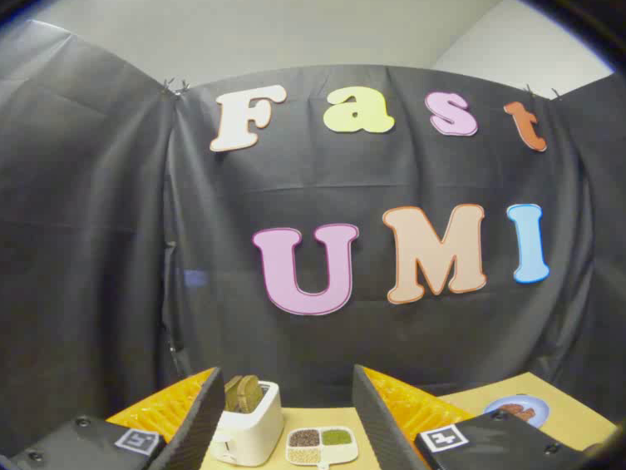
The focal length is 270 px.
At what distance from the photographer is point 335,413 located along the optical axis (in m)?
0.560

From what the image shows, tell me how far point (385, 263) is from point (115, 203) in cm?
76.9

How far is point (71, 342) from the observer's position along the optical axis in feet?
1.268

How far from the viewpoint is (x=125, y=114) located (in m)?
0.607

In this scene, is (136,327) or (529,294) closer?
(136,327)

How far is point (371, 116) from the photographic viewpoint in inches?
32.86

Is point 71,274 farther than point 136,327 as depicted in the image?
No

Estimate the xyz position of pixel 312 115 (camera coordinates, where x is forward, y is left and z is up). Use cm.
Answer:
(83.6, -0.3, 46.3)

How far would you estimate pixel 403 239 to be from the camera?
0.765 m

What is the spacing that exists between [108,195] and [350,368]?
0.885m

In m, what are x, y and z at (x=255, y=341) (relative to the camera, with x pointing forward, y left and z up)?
(0.733, 0.168, -0.357)

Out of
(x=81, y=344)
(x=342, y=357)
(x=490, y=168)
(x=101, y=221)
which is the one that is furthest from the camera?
(x=490, y=168)

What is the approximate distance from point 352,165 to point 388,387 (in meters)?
0.777

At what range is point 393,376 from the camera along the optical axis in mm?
709

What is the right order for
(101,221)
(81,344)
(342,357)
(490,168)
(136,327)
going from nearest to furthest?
1. (81,344)
2. (101,221)
3. (136,327)
4. (342,357)
5. (490,168)

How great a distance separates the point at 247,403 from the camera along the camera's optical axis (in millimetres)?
395

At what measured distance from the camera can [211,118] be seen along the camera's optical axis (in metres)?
0.829

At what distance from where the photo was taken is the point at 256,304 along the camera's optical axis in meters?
0.749

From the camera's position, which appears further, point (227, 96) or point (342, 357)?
point (227, 96)

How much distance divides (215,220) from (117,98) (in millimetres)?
577

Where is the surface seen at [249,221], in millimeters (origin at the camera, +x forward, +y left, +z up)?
(786, 184, 47)

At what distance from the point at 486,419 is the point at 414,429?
0.028 metres

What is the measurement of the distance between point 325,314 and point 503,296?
614 mm
